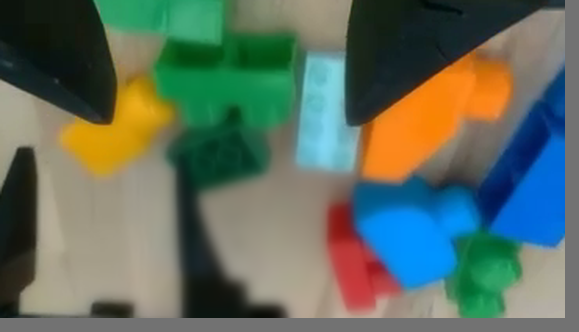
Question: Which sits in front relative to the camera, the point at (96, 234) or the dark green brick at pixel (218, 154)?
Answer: dark green brick at pixel (218, 154)

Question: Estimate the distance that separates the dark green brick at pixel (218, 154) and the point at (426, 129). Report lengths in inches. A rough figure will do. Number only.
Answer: 4

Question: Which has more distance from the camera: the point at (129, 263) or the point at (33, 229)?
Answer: point at (129, 263)

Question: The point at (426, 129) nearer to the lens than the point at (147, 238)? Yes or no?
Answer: Yes.

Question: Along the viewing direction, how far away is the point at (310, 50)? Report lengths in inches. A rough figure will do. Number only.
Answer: 10

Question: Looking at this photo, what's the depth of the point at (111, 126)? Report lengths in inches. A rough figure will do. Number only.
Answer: 10

